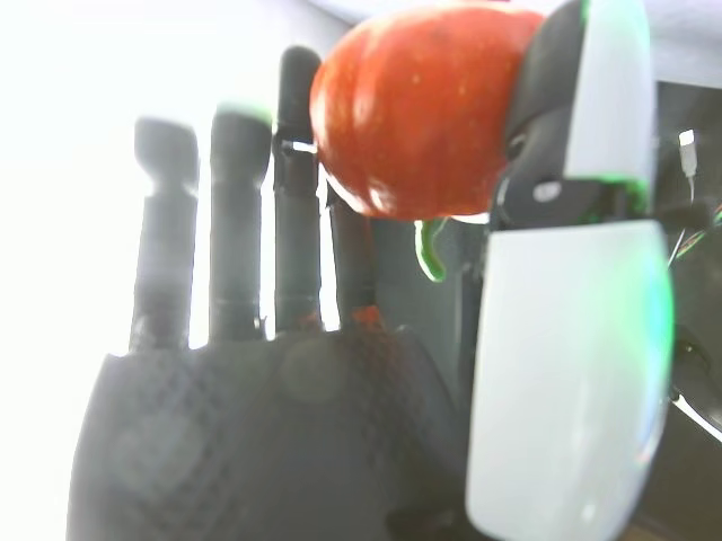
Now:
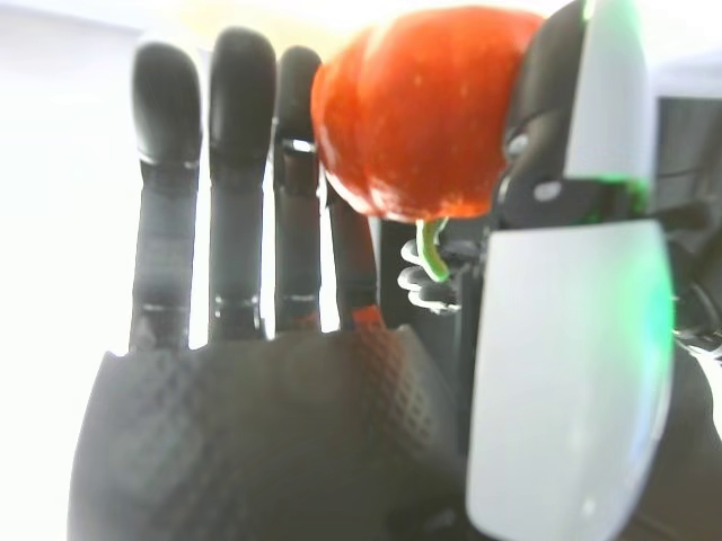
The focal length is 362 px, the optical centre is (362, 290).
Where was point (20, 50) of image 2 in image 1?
out of view
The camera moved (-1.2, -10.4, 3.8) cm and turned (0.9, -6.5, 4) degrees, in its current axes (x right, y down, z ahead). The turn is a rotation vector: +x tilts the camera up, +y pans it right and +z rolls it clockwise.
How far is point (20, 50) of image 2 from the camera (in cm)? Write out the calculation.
Match in image 1: out of view, so can't triangulate
Depth by eye ≈ 16.5 cm
